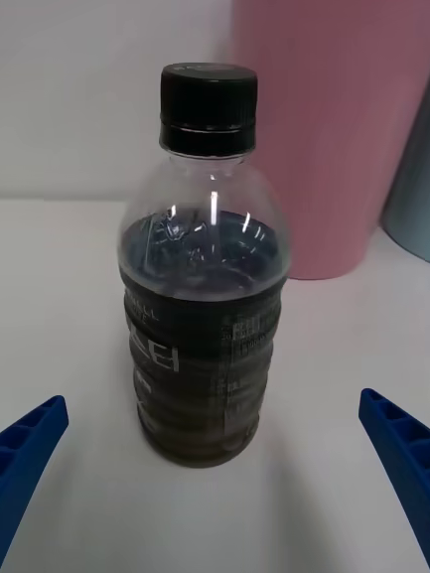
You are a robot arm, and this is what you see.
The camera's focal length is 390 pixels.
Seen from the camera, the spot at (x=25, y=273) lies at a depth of 13.5 in.
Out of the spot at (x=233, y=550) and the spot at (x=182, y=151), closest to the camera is the spot at (x=182, y=151).
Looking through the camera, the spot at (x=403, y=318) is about 12.4 in away.
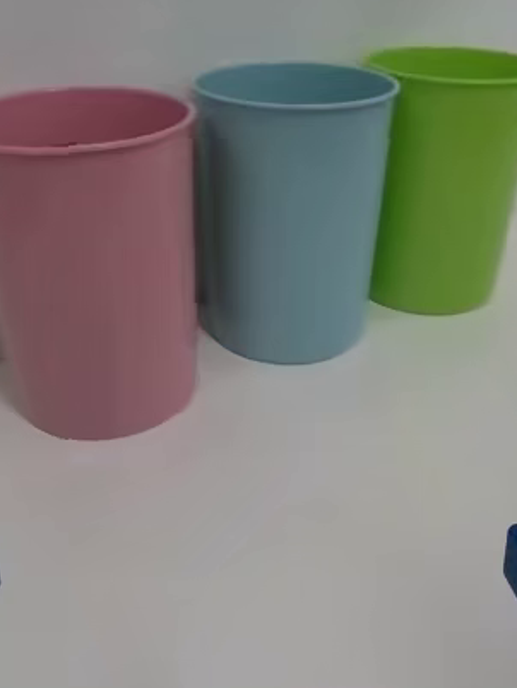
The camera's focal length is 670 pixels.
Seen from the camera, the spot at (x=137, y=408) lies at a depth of 19.9 in.
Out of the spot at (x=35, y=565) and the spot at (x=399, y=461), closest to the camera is the spot at (x=35, y=565).
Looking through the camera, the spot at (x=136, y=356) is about 18.9 in away.
